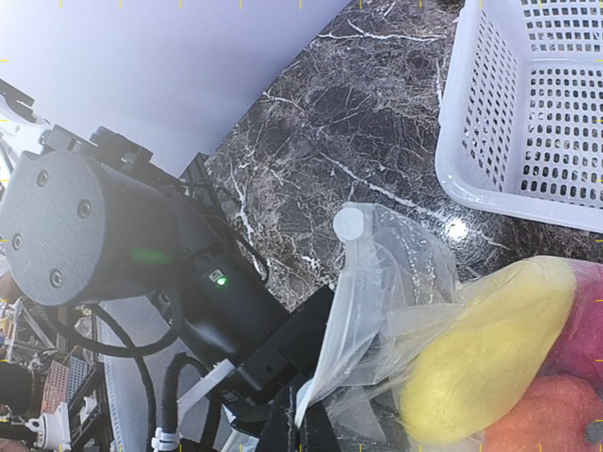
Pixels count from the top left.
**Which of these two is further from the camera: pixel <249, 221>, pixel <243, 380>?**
Pixel <249, 221>.

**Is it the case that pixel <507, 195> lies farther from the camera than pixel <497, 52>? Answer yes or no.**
No.

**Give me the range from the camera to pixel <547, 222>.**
Approximately 6.2 inches.

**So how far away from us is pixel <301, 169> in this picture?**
Approximately 18.4 inches.

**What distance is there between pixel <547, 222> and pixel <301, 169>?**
Approximately 13.8 inches.

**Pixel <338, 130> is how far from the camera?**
Approximately 17.7 inches.

